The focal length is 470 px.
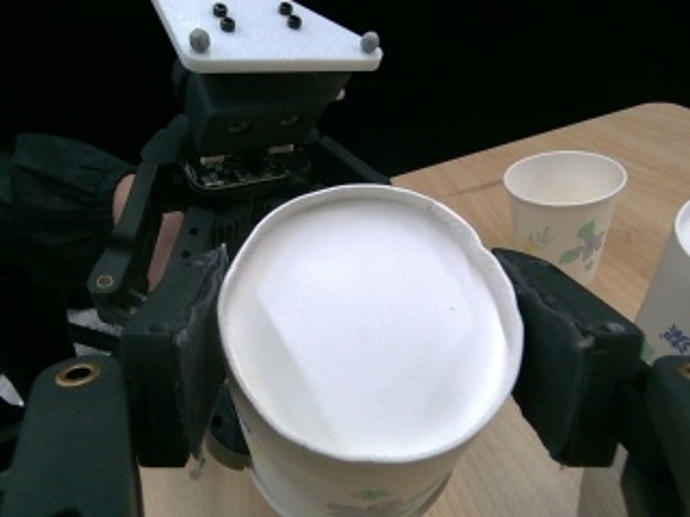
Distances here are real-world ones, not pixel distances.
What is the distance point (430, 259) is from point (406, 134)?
0.857 metres

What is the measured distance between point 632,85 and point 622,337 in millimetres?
1174

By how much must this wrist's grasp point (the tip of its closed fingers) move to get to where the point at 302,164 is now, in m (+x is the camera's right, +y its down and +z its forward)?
(-0.019, -0.042, 0.066)

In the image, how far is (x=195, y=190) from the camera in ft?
0.539

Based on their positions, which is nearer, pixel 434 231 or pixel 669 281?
pixel 434 231

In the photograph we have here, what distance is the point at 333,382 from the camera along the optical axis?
0.075m

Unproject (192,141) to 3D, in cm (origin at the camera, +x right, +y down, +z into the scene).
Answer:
(-5.5, -4.3, 16.7)

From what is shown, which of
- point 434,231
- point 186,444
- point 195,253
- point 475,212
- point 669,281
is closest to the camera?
point 186,444

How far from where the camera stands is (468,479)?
0.250 m

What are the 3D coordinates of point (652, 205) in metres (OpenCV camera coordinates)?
(0.254, -0.044, 0.401)

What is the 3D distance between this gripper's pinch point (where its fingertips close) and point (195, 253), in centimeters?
6.6

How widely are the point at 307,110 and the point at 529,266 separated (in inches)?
3.92

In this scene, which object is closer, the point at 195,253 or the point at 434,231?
the point at 434,231

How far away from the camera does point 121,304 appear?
0.141m

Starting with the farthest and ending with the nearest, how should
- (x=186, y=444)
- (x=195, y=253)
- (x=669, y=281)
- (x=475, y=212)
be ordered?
(x=475, y=212)
(x=195, y=253)
(x=669, y=281)
(x=186, y=444)

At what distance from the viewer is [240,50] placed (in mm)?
136

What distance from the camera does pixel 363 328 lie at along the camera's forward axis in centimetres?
8.0

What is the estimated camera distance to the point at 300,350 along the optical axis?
7.7 cm

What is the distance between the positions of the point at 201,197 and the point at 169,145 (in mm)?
24

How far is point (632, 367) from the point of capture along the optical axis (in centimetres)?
7.0

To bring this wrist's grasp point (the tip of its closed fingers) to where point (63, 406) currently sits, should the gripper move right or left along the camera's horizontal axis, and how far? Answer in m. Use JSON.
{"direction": "left", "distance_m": 0.038}

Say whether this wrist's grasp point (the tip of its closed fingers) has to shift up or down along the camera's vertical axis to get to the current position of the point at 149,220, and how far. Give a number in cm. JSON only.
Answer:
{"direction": "up", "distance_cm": 1.9}

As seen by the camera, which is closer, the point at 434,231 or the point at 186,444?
the point at 186,444

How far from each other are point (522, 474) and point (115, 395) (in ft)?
0.795

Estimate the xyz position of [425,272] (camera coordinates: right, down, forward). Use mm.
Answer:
(14, 3, 86)

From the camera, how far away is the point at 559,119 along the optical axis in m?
0.998
